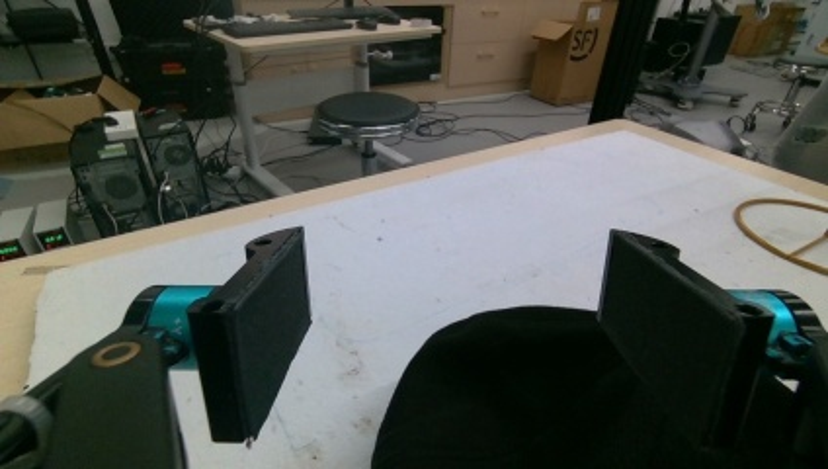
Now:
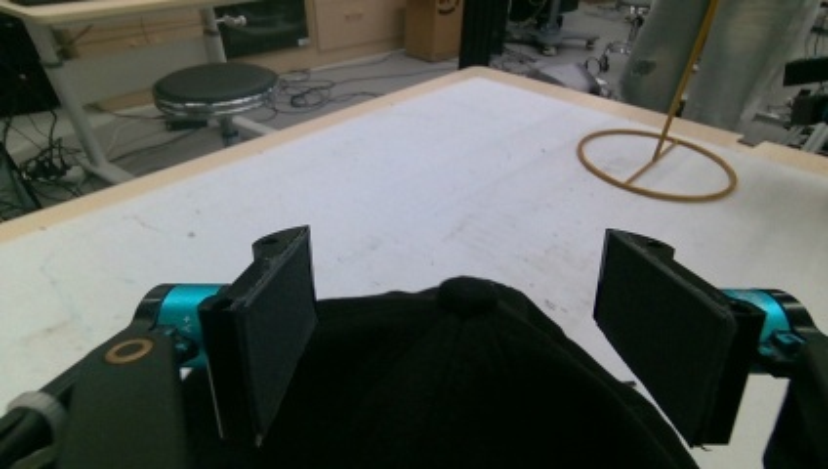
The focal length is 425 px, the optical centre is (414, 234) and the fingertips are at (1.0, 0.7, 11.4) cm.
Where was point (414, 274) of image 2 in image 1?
[573, 304]
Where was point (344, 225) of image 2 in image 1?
[507, 251]
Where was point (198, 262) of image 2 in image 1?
[388, 263]
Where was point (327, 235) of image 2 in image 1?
[492, 257]
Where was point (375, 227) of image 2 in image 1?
[535, 258]
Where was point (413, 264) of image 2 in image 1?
[571, 296]
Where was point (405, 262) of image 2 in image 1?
[564, 293]
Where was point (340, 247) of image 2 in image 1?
[505, 269]
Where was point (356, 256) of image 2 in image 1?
[519, 280]
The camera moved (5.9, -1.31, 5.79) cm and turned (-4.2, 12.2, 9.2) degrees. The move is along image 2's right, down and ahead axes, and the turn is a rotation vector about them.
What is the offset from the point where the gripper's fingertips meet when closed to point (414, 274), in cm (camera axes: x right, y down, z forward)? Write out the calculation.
Match in image 1: (573, 304)
Lens distortion: small
Corrected for the turn = (573, 304) rotated by (4.2, -12.2, -9.2) degrees = (482, 252)
Parallax in x = 482 − 414 = 68 px
Pixels from centre = 482 − 414 = 68 px
Depth = (focal length × move right − pixels from centre × move ahead) ÷ parallax = (425 × 5.9 − 68 × 5.79) ÷ 68 = (2507.5 − 393.72) ÷ 68 = 2113.78 ÷ 68 = 31.1 cm
Right of the camera = (x − centre x) × depth ÷ focal length = (414 − 414) × 31.1 ÷ 425 = 0.0 cm
Down from the camera = (y − centre y) × depth ÷ focal length = (274 − 234) × 31.1 ÷ 425 = 2.9 cm
Offset = (right, down, depth) − fingertips = (0.0, 2.9, 31.1) − (1.0, 0.7, 11.4) = (-1.0, 2.2, 19.7) cm
Between the fingers? no
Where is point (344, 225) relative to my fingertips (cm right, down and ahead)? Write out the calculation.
Match in image 1: (507, 251)
Lens distortion: small
Corrected for the turn = (507, 251) rotated by (4.2, -12.2, -9.2) degrees = (414, 212)
Parallax in x = 414 − 344 = 70 px
Pixels from centre = 414 − 414 = 0 px
Depth = (focal length × move right − pixels from centre × move ahead) ÷ parallax = (425 × 5.9 − 0 × 5.79) ÷ 70 = (2507.5 − 0) ÷ 70 = 2507.5 ÷ 70 = 35.8 cm
Right of the camera = (x − centre x) × depth ÷ focal length = (344 − 414) × 35.8 ÷ 425 = -5.9 cm
Down from the camera = (y − centre y) × depth ÷ focal length = (225 − 234) × 35.8 ÷ 425 = -0.8 cm
Offset = (right, down, depth) − fingertips = (-5.9, -0.8, 35.8) − (1.0, 0.7, 11.4) = (-6.9, -1.5, 24.4) cm
Between the fingers? no
